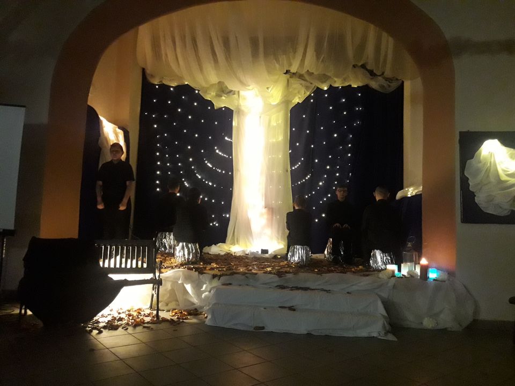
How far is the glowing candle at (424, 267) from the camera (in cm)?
461.4
